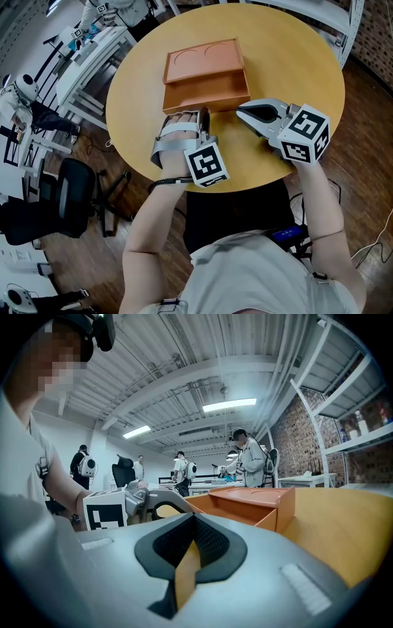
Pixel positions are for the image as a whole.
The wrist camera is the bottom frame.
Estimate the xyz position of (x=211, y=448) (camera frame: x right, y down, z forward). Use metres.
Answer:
(0.800, -1.134, 4.991)

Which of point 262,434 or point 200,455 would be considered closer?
point 262,434

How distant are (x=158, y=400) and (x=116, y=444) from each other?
2614 millimetres

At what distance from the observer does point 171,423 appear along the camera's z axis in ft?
11.055

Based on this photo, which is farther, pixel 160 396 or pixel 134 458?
pixel 134 458

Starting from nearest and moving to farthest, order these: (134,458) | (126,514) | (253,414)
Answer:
(126,514)
(253,414)
(134,458)

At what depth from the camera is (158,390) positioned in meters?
1.578

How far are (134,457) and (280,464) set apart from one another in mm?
5726

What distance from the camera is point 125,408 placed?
1.837 metres

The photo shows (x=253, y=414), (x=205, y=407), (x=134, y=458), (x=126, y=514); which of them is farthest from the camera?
(x=134, y=458)

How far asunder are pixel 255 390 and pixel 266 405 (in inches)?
30.77

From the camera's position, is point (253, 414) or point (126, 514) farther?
point (253, 414)

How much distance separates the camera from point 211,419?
315.3cm

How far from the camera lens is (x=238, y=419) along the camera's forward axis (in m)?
2.902

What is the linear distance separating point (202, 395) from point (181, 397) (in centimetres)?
64.4

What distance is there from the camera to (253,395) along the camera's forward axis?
185.3cm

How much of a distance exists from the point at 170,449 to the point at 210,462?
7.724 feet

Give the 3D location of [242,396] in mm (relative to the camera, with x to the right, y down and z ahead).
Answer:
(1200, -1949, 1937)

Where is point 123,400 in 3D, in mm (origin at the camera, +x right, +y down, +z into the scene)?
(-2059, -1946, 1833)

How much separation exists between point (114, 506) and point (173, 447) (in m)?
5.159

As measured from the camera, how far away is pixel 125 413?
200.3cm

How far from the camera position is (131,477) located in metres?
1.120

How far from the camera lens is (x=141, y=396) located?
163.5cm
